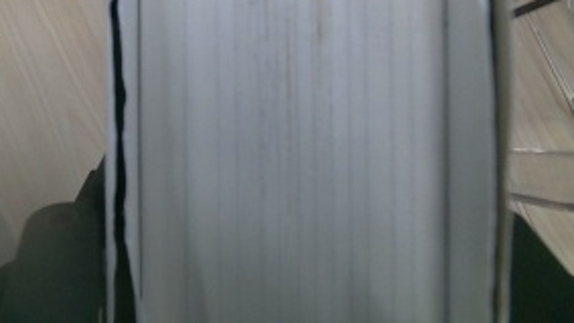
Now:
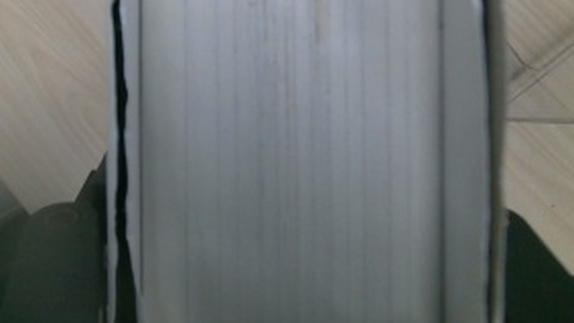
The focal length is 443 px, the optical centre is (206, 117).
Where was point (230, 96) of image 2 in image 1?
moved
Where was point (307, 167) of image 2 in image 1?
moved
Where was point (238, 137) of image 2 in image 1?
moved
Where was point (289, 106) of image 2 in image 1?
moved
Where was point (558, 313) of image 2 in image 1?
on the gripper
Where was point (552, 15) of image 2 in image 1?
out of view
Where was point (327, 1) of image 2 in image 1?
moved
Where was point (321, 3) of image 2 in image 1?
moved
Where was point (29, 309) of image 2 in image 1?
on the gripper
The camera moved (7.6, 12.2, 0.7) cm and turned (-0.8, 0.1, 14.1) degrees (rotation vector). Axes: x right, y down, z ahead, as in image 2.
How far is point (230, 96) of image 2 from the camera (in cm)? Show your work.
Match in image 1: it moved, so can't triangulate
Estimated depth ~ 6.4 cm
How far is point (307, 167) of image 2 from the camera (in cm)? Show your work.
Match in image 1: it moved, so can't triangulate
Estimated depth ~ 6.3 cm
